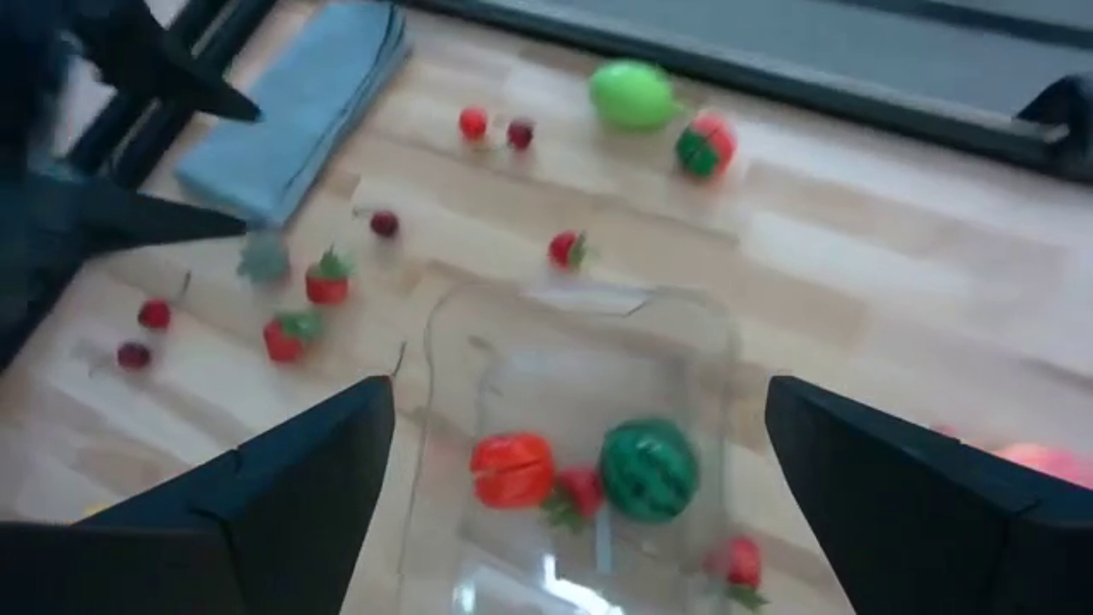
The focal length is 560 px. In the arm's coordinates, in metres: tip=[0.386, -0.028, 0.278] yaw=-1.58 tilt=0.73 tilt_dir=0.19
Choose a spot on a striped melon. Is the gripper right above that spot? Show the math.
Striped melon: at (649, 465)
Going straight down, the gripper lands at: (630, 471)
Error right in the image ≈ 0.011 m
Error up in the image ≈ 0.003 m
Image right, in the arm's axes = (cos(yaw), sin(yaw)) = (cos(-1.58), sin(-1.58)) = (-0.009, -1.000)
Image up, in the arm's axes = (-sin(yaw), cos(yaw)) = (1.000, -0.009)
Move = error right × image right + error up × image up = 0.011 × (-0.009, -1.000) + 0.003 × (1.000, -0.009) = (0.003, -0.011) m
New position = tip + move = (0.386, -0.028) + (0.003, -0.011) = (0.389, -0.039) m
Distance to move = √(0.003² + (-0.011)²) = 0.011 m
Lined up (within 0.02 m)? 0.011 < 0.02, so yes
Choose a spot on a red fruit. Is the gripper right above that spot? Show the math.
Red fruit: at (511, 467)
Going straight down, the gripper lands at: (630, 471)
Error right in the image ≈ -0.071 m
Error up in the image ≈ 0.003 m
Image right, in the arm's axes = (cos(yaw), sin(yaw)) = (cos(-1.58), sin(-1.58)) = (-0.009, -1.000)
Image up, in the arm's axes = (-sin(yaw), cos(yaw)) = (1.000, -0.009)
Move = error right × image right + error up × image up = -0.071 × (-0.009, -1.000) + 0.003 × (1.000, -0.009) = (0.004, 0.071) m
New position = tip + move = (0.386, -0.028) + (0.004, 0.071) = (0.390, 0.043) m
Distance to move = √(0.004² + 0.071²) = 0.071 m
Lined up (within 0.02 m)? 0.071 ≥ 0.02, so no
